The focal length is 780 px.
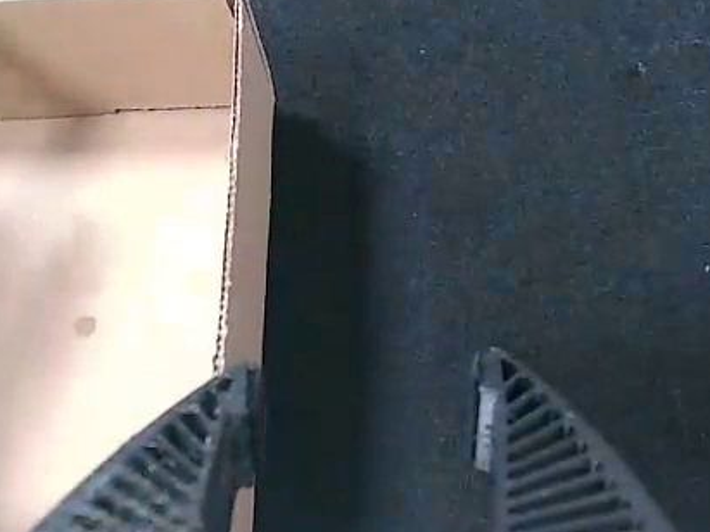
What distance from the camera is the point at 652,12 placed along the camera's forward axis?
0.804 feet

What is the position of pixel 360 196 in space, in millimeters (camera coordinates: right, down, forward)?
(2, -20, 228)

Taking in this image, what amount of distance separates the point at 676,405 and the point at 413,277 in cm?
7.6

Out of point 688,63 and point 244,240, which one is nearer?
point 244,240

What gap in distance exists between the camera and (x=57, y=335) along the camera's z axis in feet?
0.710

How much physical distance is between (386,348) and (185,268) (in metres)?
0.061

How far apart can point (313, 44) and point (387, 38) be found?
0.023 metres

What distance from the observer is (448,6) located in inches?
9.88

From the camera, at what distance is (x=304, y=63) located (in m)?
0.246

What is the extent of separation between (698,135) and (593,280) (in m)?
0.056

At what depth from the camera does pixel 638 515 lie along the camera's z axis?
0.095 m

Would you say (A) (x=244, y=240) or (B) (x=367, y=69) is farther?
(B) (x=367, y=69)

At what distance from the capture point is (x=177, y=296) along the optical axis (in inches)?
8.59

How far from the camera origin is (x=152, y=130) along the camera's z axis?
0.238 metres

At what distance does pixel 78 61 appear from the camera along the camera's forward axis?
0.216 m

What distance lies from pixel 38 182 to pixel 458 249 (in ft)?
0.411

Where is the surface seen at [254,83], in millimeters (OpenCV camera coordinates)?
(-25, -46, 199)

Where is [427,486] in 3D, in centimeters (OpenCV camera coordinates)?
(1.8, 5.6, 19.6)

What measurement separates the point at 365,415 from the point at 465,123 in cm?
9.3

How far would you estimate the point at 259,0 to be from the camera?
256 millimetres
